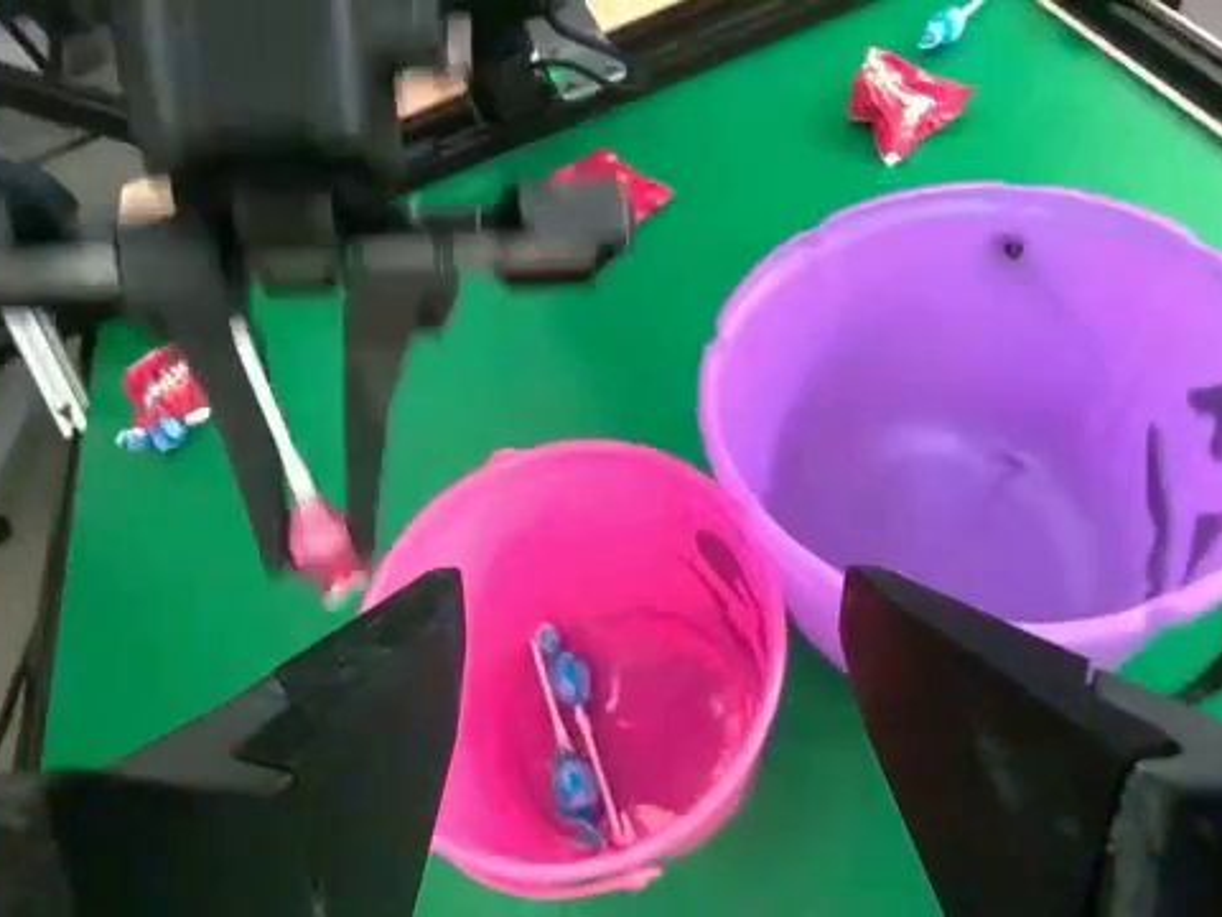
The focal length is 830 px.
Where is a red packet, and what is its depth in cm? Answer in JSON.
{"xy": [907, 100], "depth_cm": 50.3}
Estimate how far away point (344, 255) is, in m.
0.213
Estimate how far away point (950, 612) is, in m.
0.090
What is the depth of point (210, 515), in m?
0.496
